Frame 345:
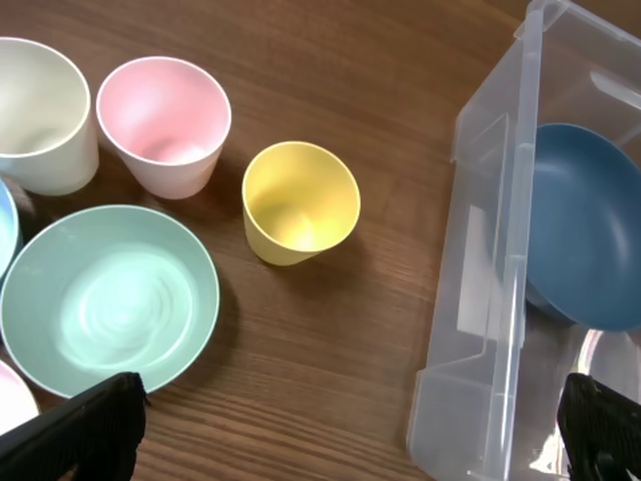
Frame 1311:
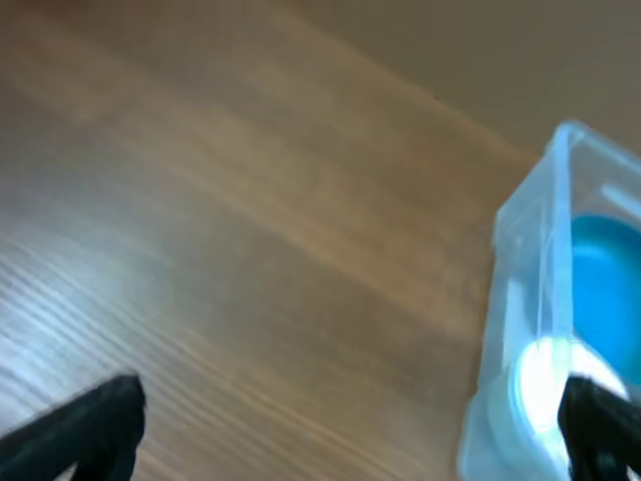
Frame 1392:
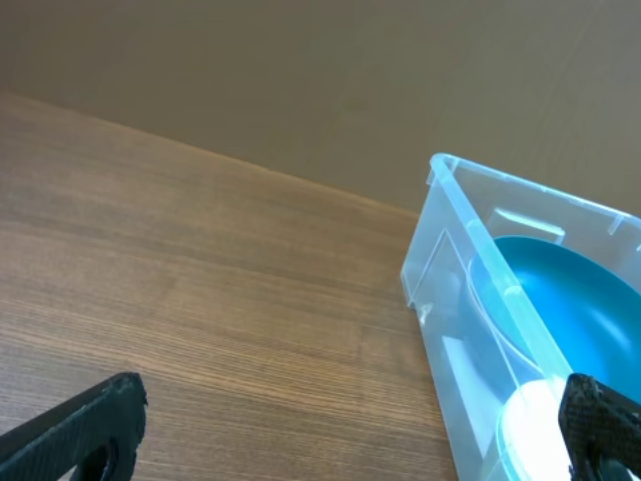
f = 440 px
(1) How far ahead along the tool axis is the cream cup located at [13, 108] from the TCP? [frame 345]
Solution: ~22 centimetres
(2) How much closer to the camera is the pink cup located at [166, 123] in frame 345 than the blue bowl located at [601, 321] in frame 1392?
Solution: 11 centimetres
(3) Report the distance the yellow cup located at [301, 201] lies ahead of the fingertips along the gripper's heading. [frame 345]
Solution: ~26 centimetres
